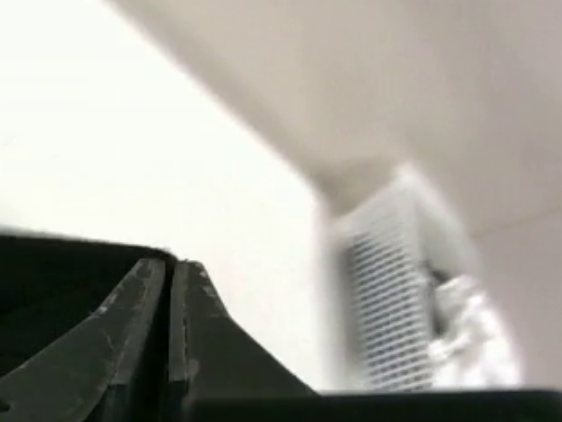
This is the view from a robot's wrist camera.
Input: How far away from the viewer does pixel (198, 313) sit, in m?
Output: Roughly 0.107 metres.
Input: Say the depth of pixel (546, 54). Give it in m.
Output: Roughly 0.770 metres.
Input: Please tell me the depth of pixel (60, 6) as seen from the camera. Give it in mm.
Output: Roughly 586 millimetres.
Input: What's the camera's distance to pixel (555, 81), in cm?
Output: Roughly 80.6 centimetres.
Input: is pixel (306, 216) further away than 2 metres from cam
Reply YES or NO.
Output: NO.
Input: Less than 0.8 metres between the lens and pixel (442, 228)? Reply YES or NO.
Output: NO.
